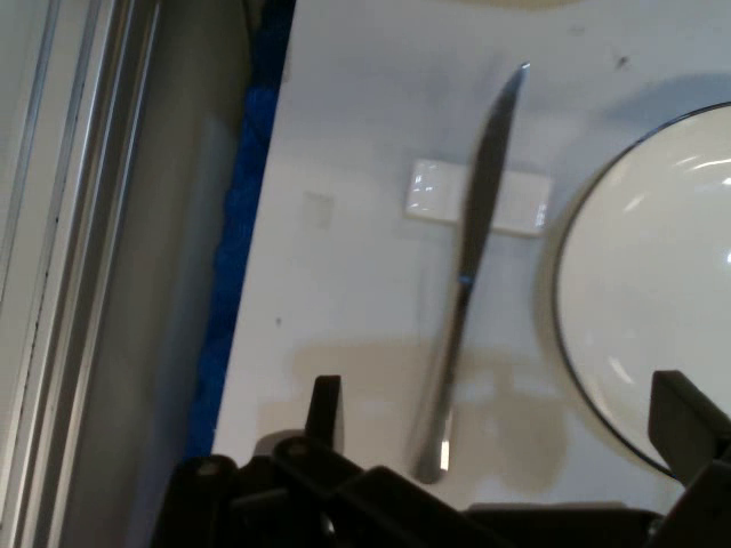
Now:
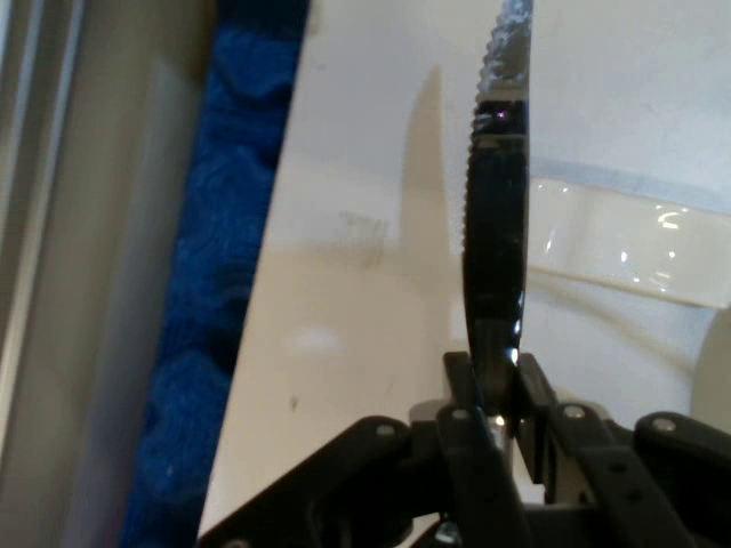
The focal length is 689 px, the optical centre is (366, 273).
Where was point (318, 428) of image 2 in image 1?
[294, 337]
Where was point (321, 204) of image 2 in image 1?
[292, 188]
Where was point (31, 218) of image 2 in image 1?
[111, 216]
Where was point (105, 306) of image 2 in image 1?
[167, 310]
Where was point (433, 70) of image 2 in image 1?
[360, 98]
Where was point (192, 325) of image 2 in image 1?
[230, 315]
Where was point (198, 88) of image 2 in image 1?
[239, 138]
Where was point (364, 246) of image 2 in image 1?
[321, 213]
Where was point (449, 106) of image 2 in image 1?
[370, 121]
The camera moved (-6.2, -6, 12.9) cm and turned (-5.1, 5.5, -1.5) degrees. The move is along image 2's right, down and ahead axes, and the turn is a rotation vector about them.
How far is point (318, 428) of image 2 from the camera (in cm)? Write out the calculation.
In image 1: (294, 337)
Lens distortion: small
With the camera's turn undone = (294, 337) rotated by (5.1, -5.5, 1.5) degrees = (226, 273)
Disparity in y = 273 - 428 = -155 px
Pixels from centre = 273 - 273 = 0 px
Depth = (focal length · move down - pixels from centre · move ahead) / disparity = (689 · (-6) - 0 · 12.9) / (-155) = (-4134 - 0) / (-155) = -4134 / (-155) = 26.7 cm
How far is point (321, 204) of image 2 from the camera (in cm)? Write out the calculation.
In image 1: (292, 188)
Lens distortion: small
With the camera's turn undone = (292, 188) rotated by (5.1, -5.5, 1.5) degrees = (226, 120)
Disparity in x = 226 - 321 = -95 px
Pixels from centre = 226 - 366 = -140 px
Depth = (focal length · move right - pixels from centre · move ahead) / disparity = (689 · (-6.2) - (-140) · 12.9) / (-95) = (-4271.8 - (-1806)) / (-95) = -2465.8 / (-95) = 26.0 cm
